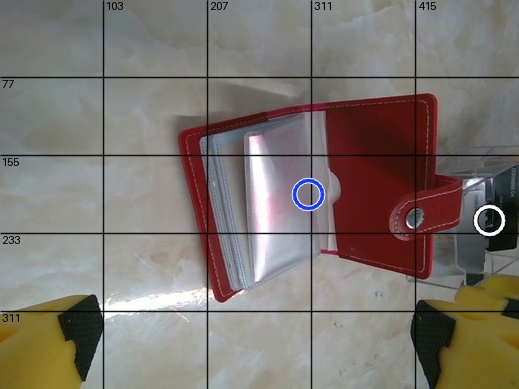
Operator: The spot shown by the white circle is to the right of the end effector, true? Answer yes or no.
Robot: yes
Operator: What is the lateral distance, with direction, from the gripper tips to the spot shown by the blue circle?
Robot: right by 3.2cm
